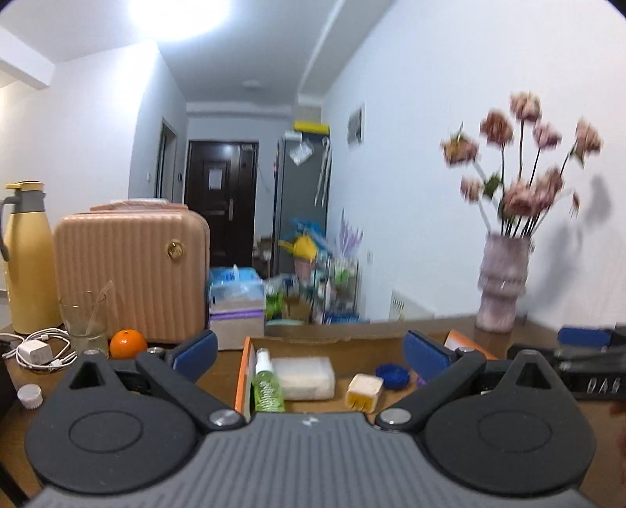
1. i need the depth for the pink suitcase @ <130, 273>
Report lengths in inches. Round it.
approx. 17 in
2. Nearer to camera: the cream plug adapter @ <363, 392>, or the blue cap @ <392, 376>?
the cream plug adapter
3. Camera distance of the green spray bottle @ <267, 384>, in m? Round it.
approx. 0.31 m
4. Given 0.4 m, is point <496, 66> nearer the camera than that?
no
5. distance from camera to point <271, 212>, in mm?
approx. 4756 mm
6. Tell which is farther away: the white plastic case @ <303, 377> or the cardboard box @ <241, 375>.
the white plastic case
